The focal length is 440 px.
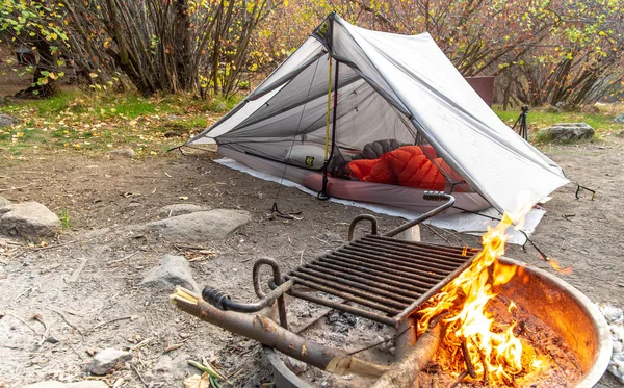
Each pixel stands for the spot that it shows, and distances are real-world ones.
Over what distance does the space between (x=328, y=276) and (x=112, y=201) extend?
114 inches

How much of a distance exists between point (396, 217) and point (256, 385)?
7.45 ft

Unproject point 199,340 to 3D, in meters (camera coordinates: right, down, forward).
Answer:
(-0.53, 0.69, 2.10)

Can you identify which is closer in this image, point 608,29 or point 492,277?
point 492,277

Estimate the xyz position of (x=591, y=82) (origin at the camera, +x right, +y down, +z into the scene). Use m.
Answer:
(6.97, -2.78, 11.08)

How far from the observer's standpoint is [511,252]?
3.14 meters

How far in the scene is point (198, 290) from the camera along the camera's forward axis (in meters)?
2.52

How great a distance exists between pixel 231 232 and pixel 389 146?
214cm

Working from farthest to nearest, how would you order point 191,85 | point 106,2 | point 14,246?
point 191,85 → point 106,2 → point 14,246

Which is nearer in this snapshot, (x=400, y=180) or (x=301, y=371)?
(x=301, y=371)

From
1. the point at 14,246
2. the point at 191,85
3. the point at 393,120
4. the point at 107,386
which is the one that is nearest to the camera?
the point at 107,386

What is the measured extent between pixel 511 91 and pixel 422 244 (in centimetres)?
1411

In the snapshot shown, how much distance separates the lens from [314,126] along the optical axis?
17.1 feet

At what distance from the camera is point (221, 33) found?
7887 millimetres

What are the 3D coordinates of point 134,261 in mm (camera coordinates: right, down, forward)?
(-1129, 430, 2826)

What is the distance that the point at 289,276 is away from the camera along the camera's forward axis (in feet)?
5.60

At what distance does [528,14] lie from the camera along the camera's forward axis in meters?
8.81

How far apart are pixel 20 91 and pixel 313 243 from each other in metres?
9.27

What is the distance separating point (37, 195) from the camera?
3939 millimetres

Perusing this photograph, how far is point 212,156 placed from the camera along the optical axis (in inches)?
223

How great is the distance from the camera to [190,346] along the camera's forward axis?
6.74ft

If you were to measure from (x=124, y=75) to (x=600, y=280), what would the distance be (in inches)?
300

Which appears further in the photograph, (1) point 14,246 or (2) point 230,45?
(2) point 230,45
